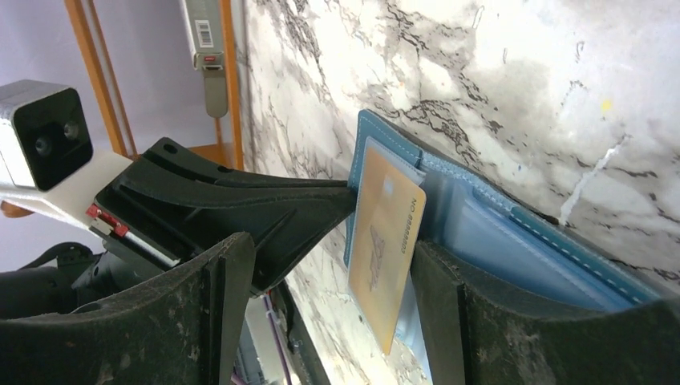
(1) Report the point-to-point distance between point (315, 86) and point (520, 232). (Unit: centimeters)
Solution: 17.2 cm
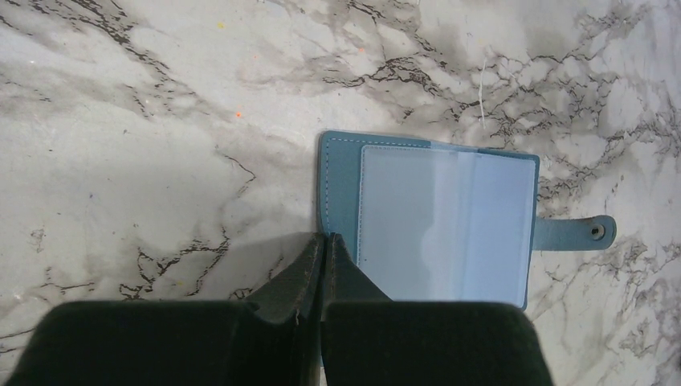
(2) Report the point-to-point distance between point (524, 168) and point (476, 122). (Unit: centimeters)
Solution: 5.4 cm
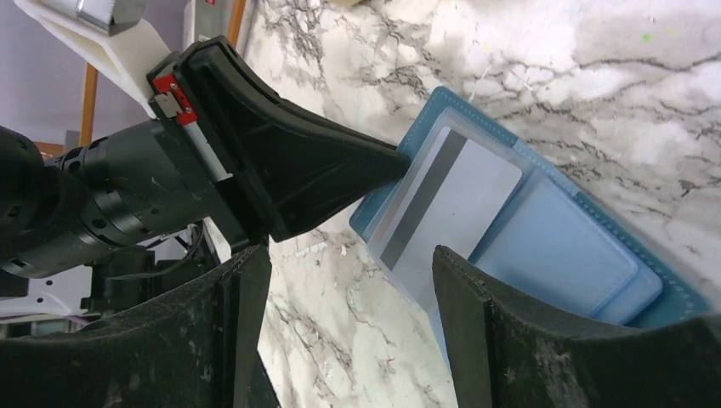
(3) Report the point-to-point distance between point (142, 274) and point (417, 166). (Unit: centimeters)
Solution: 39.5 cm
